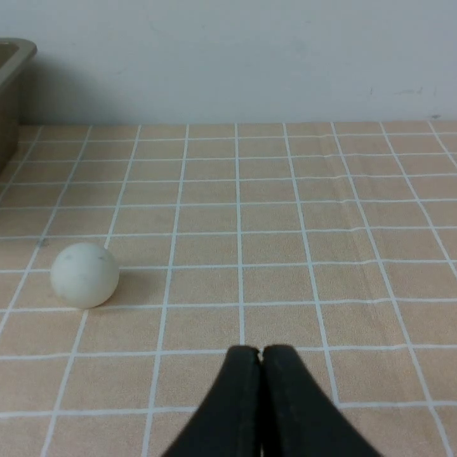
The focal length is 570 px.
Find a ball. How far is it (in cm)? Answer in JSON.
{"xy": [84, 273], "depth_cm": 33.6}
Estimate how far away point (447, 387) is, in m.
0.31
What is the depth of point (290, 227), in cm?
43.0
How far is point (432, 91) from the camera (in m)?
0.57
